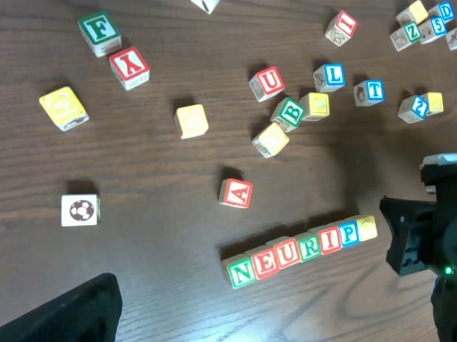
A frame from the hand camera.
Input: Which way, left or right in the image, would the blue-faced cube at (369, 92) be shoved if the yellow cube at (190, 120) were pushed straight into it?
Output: right
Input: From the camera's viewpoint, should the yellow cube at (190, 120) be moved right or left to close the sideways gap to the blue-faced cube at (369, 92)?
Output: right
